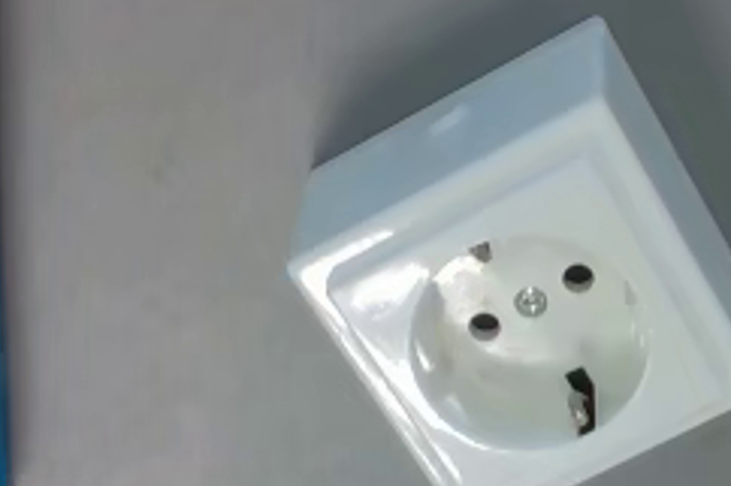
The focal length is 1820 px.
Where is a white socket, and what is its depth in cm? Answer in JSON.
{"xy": [515, 264], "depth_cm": 31.5}
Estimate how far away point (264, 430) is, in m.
0.369
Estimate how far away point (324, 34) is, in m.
0.332
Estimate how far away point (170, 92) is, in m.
0.336
